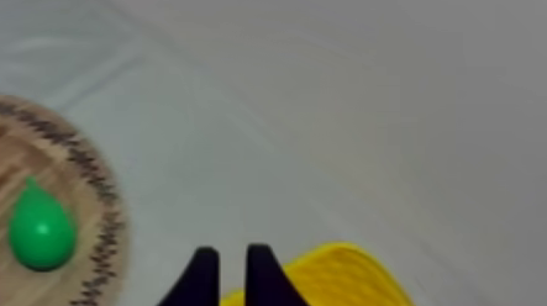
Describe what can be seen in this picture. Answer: A round, wood-coloured plate with a dark patterned border is partly visible at the left, holding a shiny green pear-shaped object. A bright yellow item and two black gripper fingers show at the bottom edge. Most of the view is a pale, slightly blurry surface.
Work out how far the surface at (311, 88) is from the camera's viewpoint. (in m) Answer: 0.584 metres
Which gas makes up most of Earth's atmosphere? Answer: Nitrogen
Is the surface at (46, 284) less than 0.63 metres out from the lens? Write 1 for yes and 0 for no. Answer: 1
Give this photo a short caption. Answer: Patterned plate and yellow item below a gripper
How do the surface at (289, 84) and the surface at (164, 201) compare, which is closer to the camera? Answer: The surface at (164, 201)
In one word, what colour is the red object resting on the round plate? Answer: Green
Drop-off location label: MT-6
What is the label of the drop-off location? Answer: The drop-off location is labelled MT-6.
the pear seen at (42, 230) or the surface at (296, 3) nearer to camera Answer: The pear seen at (42, 230)
